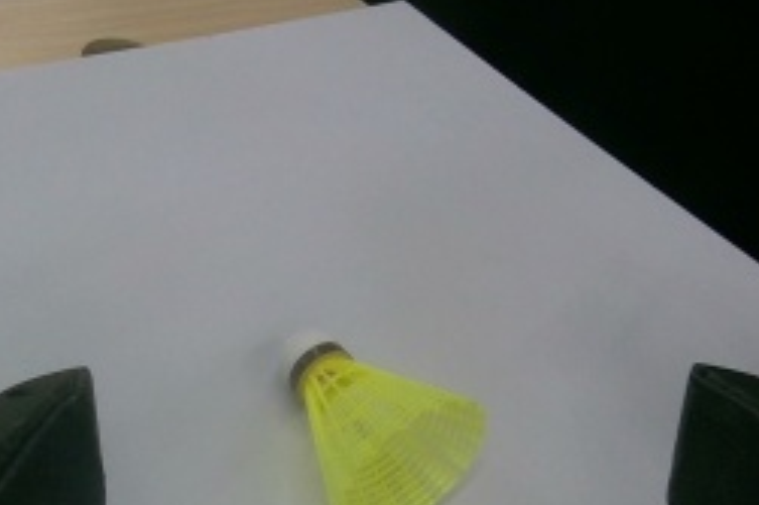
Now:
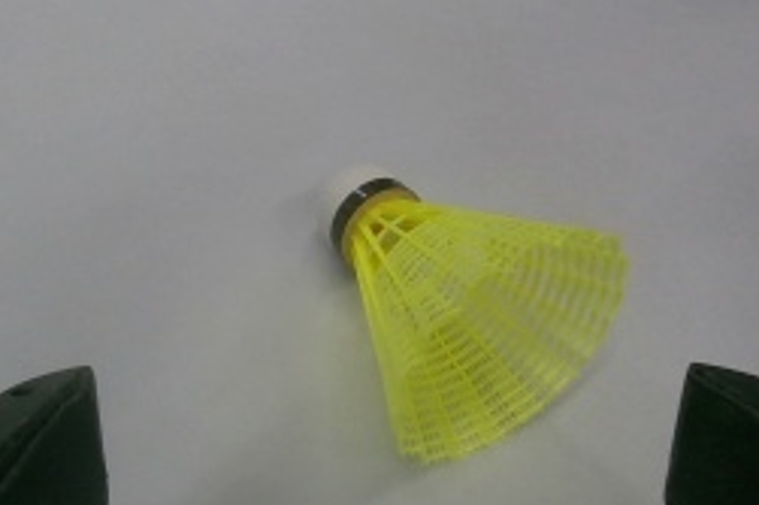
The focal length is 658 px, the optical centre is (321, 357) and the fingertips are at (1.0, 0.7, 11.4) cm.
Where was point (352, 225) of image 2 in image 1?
[305, 375]
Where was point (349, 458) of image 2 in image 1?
out of view
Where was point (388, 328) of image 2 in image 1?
[328, 446]
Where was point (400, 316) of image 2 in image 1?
[338, 438]
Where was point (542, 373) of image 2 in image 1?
[435, 479]
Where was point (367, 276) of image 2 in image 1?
[316, 416]
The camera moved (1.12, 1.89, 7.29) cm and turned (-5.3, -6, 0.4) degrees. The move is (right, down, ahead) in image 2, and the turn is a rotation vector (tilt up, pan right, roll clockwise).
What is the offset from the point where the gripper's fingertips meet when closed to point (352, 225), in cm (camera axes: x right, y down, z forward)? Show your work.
Same point in image 1: (305, 375)
Lens distortion: small
Corrected for the turn = (305, 375) rotated by (5.3, 6, -0.4) degrees = (374, 314)
Disparity in y = 314 - 225 = 89 px
Pixels from centre = 314 - 357 = -43 px
Depth = (focal length * move down - pixels from centre * move ahead) / disparity = (658 * 1.89 - (-43) * 7.29) / 89 = (1243.62 - (-313.47)) / 89 = 1557.09 / 89 = 17.5 cm
Right of the camera = (x - centre x) * depth / focal length = (352 - 321) * 17.5 / 658 = 0.8 cm
Down from the camera = (y - centre y) * depth / focal length = (225 - 357) * 17.5 / 658 = -3.5 cm
From the fingertips = (right, down, depth) - fingertips = (0.8, -3.5, 17.5) - (1.0, 0.7, 11.4) = (-0.2, -4.2, 6.1) cm
Would the fingertips close on that exact spot? no
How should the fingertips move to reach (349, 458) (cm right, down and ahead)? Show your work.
Same point in image 1: out of view, so can't triangulate
Estimated depth ≈ 16.4 cm
Right of the camera = (x - centre x) * depth / focal length = (349 - 321) * 16.4 / 658 = 0.7 cm
Down from the camera = (y - centre y) * depth / focal length = (458 - 357) * 16.4 / 658 = 2.5 cm
From the fingertips = (right, down, depth) - fingertips = (0.7, 2.5, 16.4) - (1.0, 0.7, 11.4) = (-0.3, 1.8, 5.0) cm
Would the fingertips close on that exact spot? no
